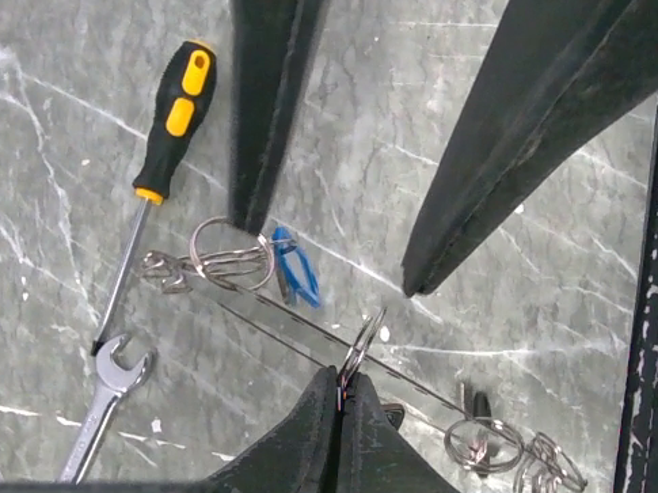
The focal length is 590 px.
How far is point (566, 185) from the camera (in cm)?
34.0
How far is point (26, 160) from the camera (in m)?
0.384
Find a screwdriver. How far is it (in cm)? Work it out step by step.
Location: (187, 84)
Edges: (99, 349), (201, 42)
Apparent size = sqrt((201 - 99)^2 + (349 - 42)^2) = 324 px
True size: about 19.5 cm
Distance from the camera = focal length * true size / apparent size = 590 * 19.5 / 324 = 35.5 cm
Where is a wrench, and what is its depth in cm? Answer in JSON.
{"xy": [120, 378], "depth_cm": 34.2}
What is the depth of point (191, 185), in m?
0.366
